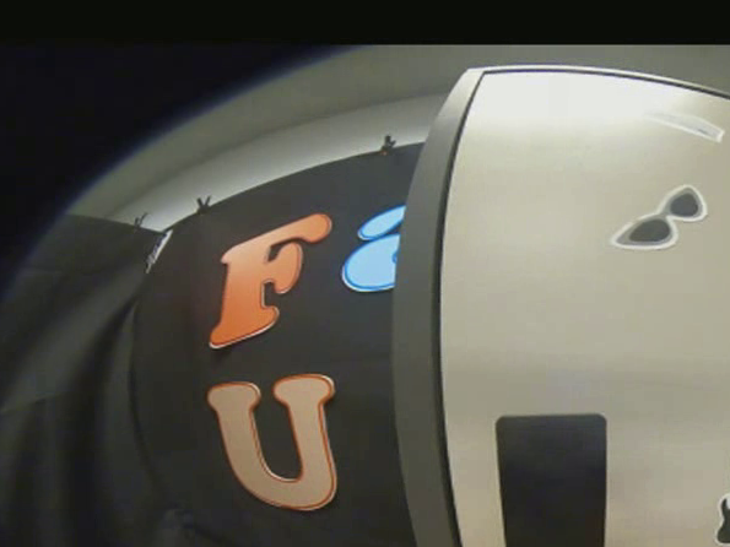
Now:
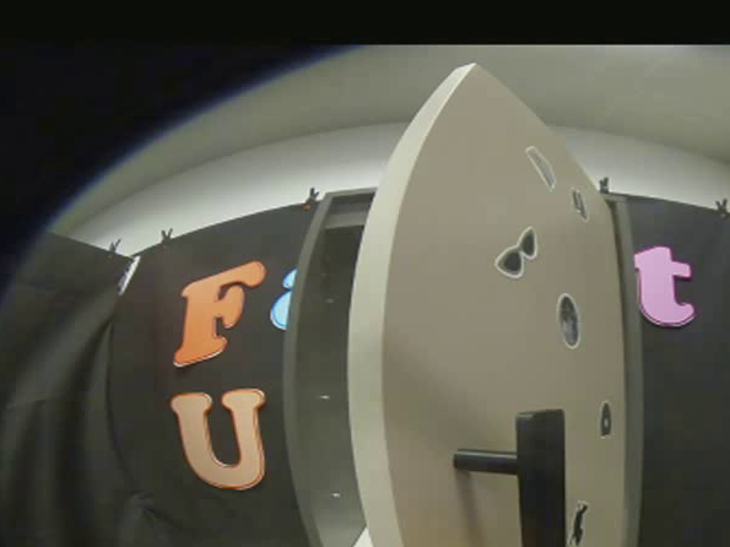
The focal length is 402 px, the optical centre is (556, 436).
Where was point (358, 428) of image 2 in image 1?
moved
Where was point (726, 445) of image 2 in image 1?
out of view
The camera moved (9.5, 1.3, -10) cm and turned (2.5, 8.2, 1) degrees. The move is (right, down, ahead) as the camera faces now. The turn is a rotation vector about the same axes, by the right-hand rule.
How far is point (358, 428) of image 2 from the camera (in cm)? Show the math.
Same point in image 1: it moved, so can't triangulate
Depth ~ 10.6 cm
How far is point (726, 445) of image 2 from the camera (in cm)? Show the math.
Same point in image 1: out of view, so can't triangulate
Depth ~ 106.9 cm
